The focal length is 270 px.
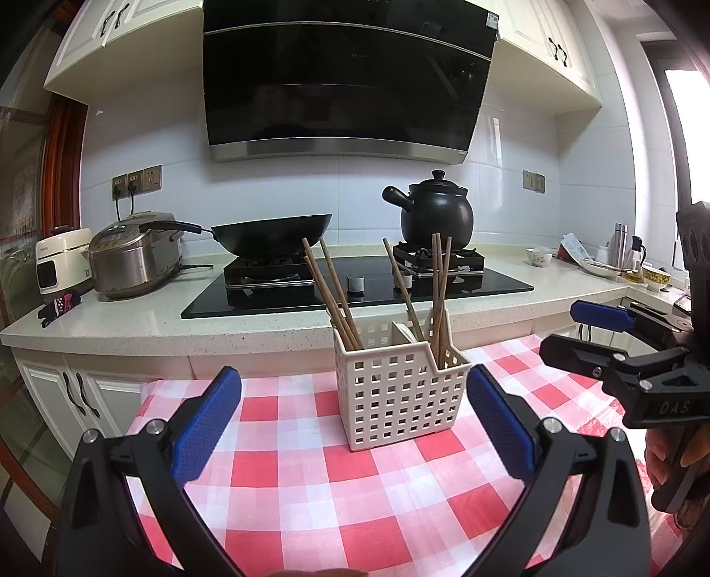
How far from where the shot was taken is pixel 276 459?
10.79 inches

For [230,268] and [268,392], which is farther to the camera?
[230,268]

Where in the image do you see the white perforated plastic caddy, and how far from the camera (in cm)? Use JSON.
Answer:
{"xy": [401, 391], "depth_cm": 27.1}

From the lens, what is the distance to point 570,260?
982mm

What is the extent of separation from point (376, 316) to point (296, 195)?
0.725 meters

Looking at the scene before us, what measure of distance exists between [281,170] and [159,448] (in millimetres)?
962

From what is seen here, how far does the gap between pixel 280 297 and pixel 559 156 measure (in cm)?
157.3

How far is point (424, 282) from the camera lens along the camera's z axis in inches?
24.91

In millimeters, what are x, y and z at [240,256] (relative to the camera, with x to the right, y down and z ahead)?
(-266, -84, 602)

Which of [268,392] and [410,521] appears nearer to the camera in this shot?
[410,521]

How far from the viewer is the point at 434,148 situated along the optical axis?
2.773ft

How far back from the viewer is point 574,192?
40.05 inches

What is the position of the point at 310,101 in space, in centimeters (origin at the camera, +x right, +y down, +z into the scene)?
(-13.0, -56.6, 66.6)

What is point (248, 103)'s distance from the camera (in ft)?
2.052

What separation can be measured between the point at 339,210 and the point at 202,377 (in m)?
0.730

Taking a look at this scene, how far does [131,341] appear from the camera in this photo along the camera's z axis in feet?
1.164

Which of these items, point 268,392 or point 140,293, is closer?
point 268,392

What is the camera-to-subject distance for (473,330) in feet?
1.632
